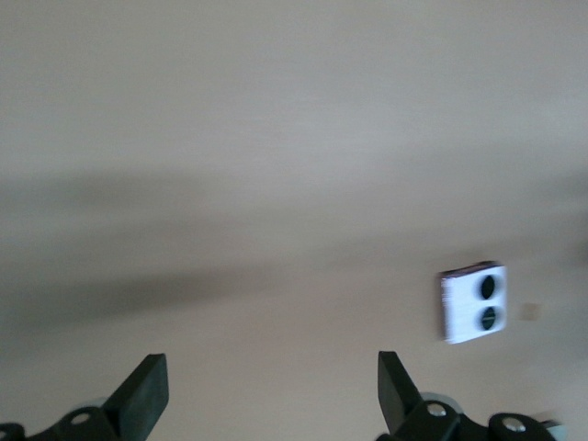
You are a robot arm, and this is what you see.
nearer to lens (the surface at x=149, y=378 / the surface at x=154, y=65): the surface at x=149, y=378
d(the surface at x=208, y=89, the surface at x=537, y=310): 47.7 centimetres
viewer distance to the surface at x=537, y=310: 45.9 centimetres
